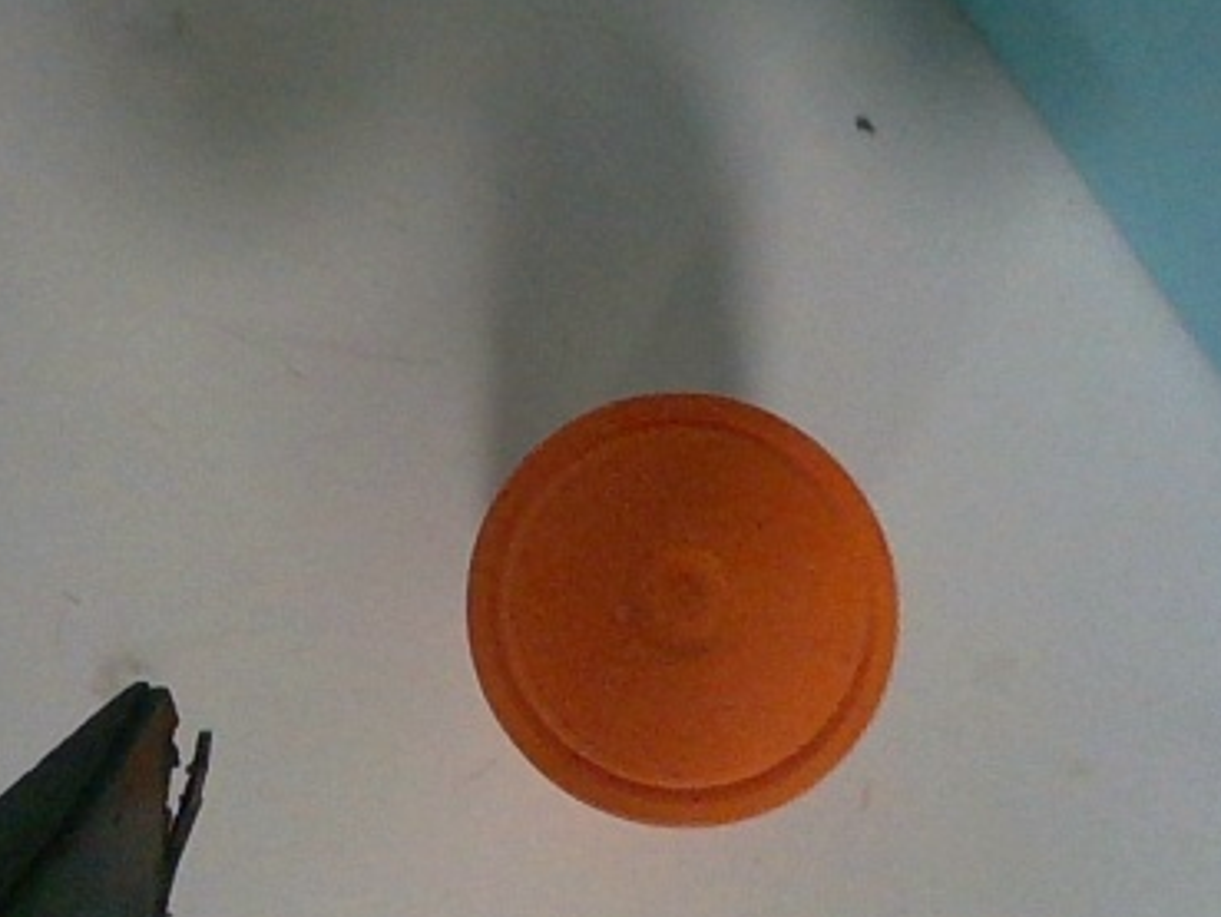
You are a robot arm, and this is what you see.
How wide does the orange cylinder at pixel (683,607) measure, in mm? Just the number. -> 43
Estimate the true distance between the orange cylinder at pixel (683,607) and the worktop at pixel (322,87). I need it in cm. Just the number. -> 13.5
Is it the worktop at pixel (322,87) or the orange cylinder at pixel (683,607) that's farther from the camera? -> worktop
